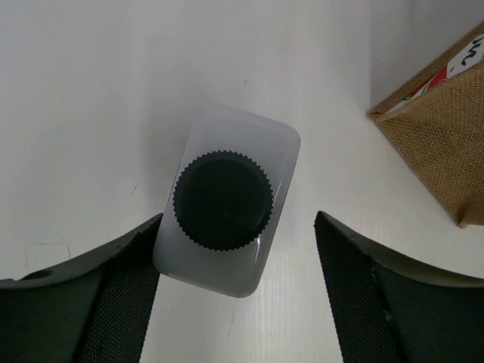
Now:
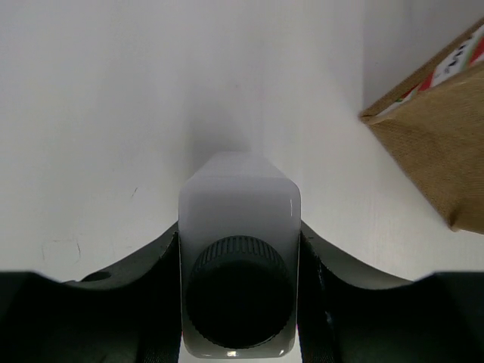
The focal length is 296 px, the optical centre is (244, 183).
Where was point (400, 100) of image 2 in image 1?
[407, 98]
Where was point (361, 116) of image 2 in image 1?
[370, 114]
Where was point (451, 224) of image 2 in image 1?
[458, 221]
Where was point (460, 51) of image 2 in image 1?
[476, 44]
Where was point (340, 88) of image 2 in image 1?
[348, 85]
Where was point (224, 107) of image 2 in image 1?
[232, 101]
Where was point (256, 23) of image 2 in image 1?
[265, 19]
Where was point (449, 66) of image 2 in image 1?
[465, 59]
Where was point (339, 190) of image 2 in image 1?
[349, 187]
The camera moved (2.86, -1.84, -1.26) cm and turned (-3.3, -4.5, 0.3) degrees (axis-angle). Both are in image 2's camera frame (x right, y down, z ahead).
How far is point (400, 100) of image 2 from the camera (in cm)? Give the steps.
Same point in image 1: (407, 98)
Lens distortion: small
Corrected for the turn = (407, 98) rotated by (3.3, 4.5, -0.3) degrees = (442, 74)
Parallax in x = 442 - 400 = 42 px
Pixels from centre = 442 - 244 = 198 px
Depth = (focal length * move right - pixels from centre * move ahead) / parallax = (296 * 2.86 - 198 * (-1.26)) / 42 = (846.56 - (-249.48)) / 42 = 1096.04 / 42 = 26.1 cm
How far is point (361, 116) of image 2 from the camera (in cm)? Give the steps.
Same point in image 1: (370, 114)
Lens distortion: small
Corrected for the turn = (370, 114) rotated by (3.3, 4.5, -0.3) degrees = (400, 92)
Parallax in x = 400 - 361 = 39 px
Pixels from centre = 400 - 244 = 156 px
Depth = (focal length * move right - pixels from centre * move ahead) / parallax = (296 * 2.86 - 156 * (-1.26)) / 39 = (846.56 - (-196.56)) / 39 = 1043.12 / 39 = 26.7 cm
